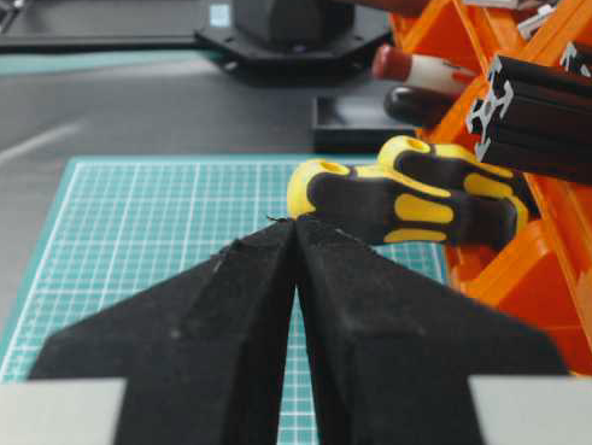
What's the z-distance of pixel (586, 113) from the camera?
Maybe 17.4 cm.
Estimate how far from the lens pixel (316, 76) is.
71.7 cm.
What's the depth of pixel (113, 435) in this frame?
6.4 cm.
